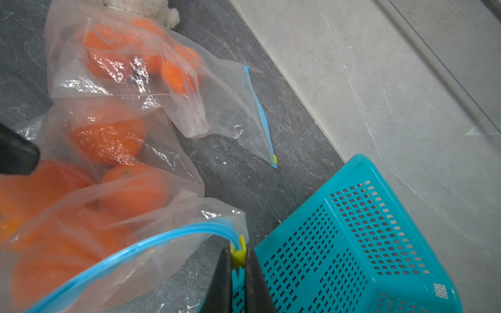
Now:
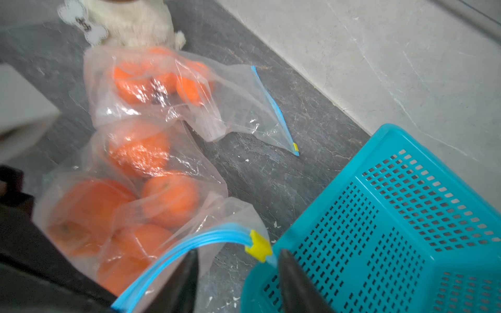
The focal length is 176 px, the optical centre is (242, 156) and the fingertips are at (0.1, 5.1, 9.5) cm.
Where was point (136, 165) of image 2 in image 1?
[102, 148]
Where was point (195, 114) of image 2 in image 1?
[177, 105]
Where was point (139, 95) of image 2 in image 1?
[113, 73]
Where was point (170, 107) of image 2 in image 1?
[149, 94]
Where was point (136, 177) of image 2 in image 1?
[100, 162]
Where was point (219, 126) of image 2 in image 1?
[202, 124]
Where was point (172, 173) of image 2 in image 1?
[144, 163]
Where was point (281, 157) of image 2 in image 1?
[259, 165]
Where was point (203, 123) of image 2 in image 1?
[185, 115]
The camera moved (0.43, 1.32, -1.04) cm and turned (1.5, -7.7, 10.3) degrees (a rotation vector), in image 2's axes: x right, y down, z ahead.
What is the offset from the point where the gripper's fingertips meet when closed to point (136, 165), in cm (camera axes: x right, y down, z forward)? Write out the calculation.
Same point in image 1: (102, 148)
Lens distortion: small, but non-square pixels can throw off triangulation
Depth by eye ≈ 22.9 cm
Right of the camera = (x - centre x) * depth / focal length = (136 - 242) * 22.9 / 176 = -13.8 cm
Down from the camera = (y - centre y) * depth / focal length = (165 - 156) * 22.9 / 176 = 1.2 cm
Offset = (right, down, depth) - fingertips = (-13.8, 1.2, 22.9) - (0.1, 5.1, 9.5) = (-13.9, -3.9, 13.4) cm
Is that point where the fingertips would close? no
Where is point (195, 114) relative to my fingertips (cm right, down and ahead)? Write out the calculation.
Same point in image 1: (177, 105)
Lens distortion: small
Corrected for the turn = (177, 105) rotated by (-1.5, 7.7, -10.3) degrees = (196, 122)
Parallax in y = 122 - 114 = 8 px, too small to triangulate
Depth by eye ≈ 30.5 cm
Right of the camera ≈ -8.1 cm
Down from the camera ≈ -6.8 cm
Offset = (right, down, depth) - fingertips = (-8.1, -6.8, 30.5) - (0.1, 5.1, 9.5) = (-8.2, -11.9, 21.0) cm
Is that point where the fingertips would close? no
